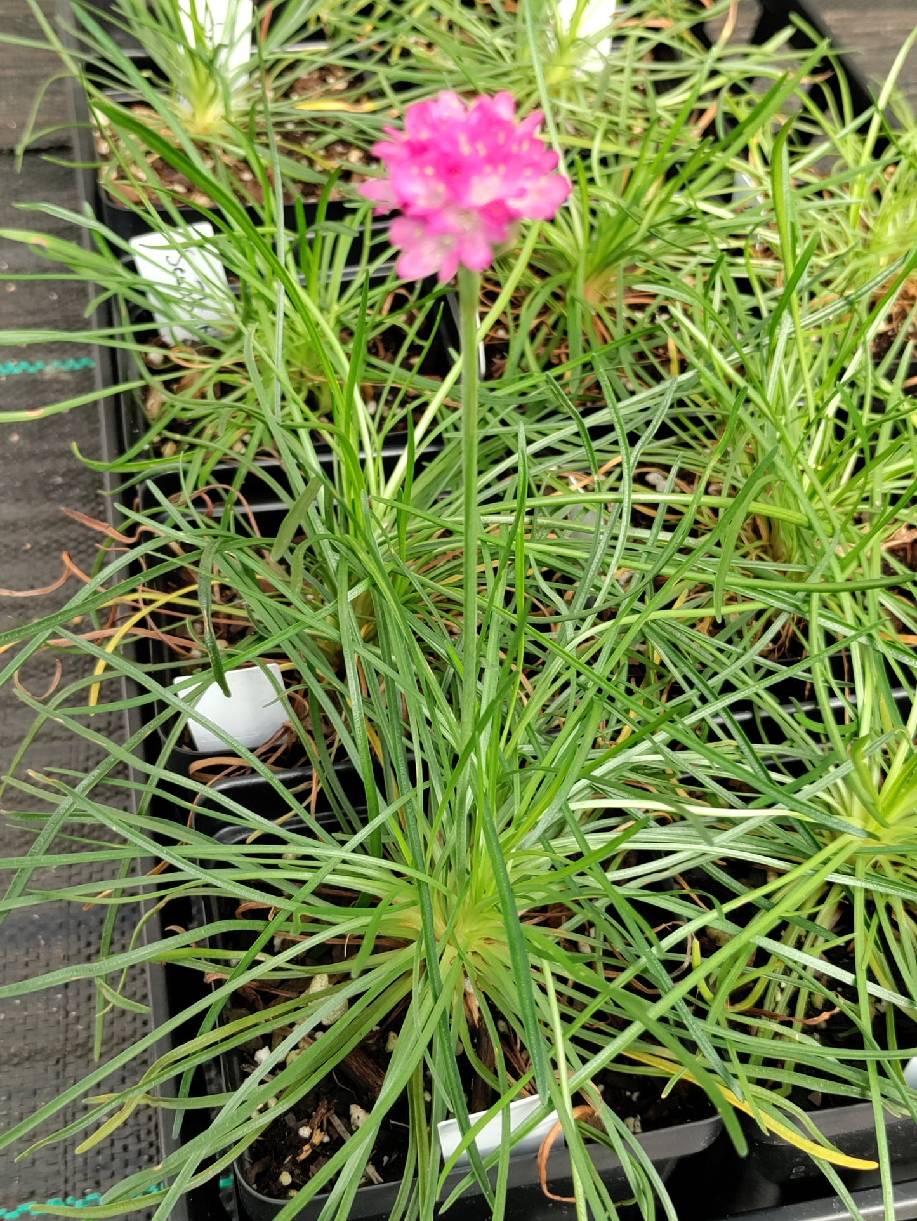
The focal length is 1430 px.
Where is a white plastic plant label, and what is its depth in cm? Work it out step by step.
Position in the image: (496, 1131)
Edges: (440, 1141), (556, 1120)
Size in the image = sqrt((556 - 440)^2 + (1141 - 1120)^2) = 118 px
Physical size: about 2.4 cm
Depth = focal length * physical size / size in the image = 1430 * 2.4 / 118 = 29.1 cm
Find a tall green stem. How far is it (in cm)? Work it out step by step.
Position in the image: (470, 495)
Edges: (466, 740), (470, 271)
Size in the image = sqrt((470 - 466)^2 + (740 - 271)^2) = 469 px
Physical size: about 7.5 cm
Depth = focal length * physical size / size in the image = 1430 * 7.5 / 469 = 22.9 cm
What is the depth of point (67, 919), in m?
0.39
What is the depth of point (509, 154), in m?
0.20
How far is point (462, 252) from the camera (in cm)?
19.7
